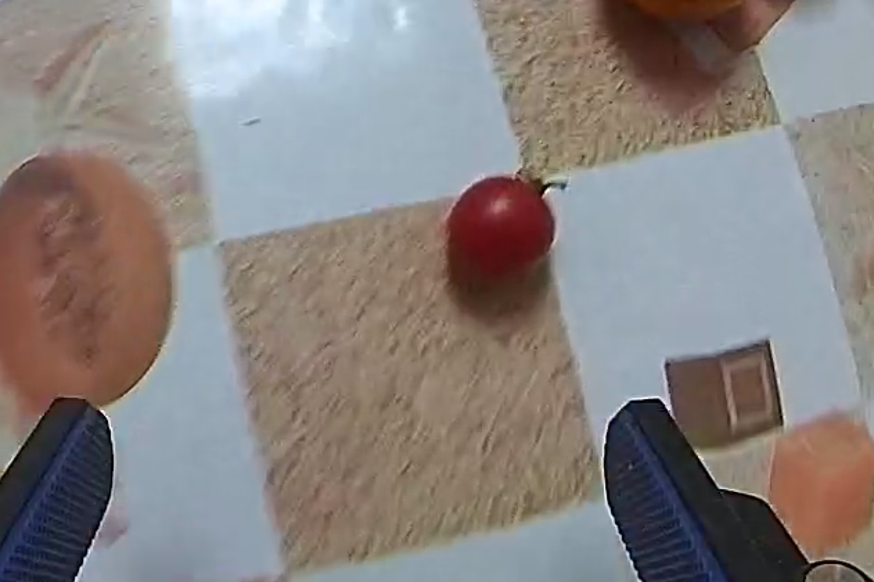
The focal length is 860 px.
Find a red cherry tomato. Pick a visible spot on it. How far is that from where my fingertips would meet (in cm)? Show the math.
Where the fingertips would meet: pixel (356, 409), depth ≈ 13.1 cm
Red cherry tomato: pixel (499, 219), depth ≈ 15.4 cm
Ahead = object depth - fingertip depth = 15.4 - 13.1 = 2.3 cm
Right of the fingertips ≈ 2.6 cm
Down from the fingertips ≈ -2.9 cm
Distance = sqrt(ahead^2 + right^2 + down^2) = sqrt(2.3^2 + 2.6^2 + (-2.9)^2) = 4.5 cm
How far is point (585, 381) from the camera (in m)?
0.162
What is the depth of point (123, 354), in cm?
16.2
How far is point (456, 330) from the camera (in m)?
0.165
